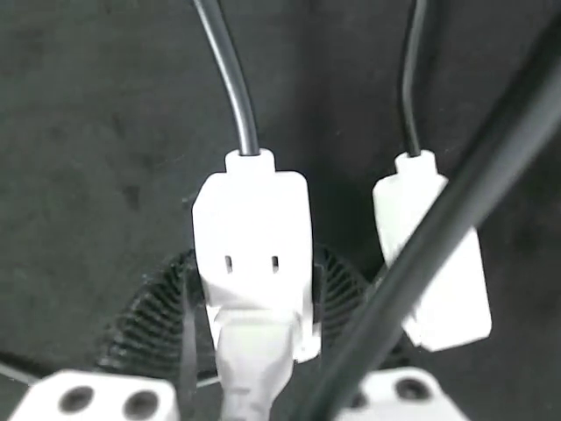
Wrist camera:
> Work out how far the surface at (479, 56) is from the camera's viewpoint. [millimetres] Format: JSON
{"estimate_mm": 120}
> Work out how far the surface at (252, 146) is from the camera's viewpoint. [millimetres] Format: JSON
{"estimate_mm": 93}
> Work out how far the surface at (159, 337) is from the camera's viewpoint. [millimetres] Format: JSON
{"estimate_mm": 91}
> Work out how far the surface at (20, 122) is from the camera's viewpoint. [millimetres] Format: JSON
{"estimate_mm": 126}
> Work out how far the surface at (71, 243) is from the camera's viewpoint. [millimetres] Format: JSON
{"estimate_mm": 141}
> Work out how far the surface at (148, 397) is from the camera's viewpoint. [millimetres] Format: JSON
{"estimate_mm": 74}
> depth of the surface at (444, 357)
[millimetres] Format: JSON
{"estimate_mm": 157}
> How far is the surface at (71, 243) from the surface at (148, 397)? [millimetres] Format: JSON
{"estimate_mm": 85}
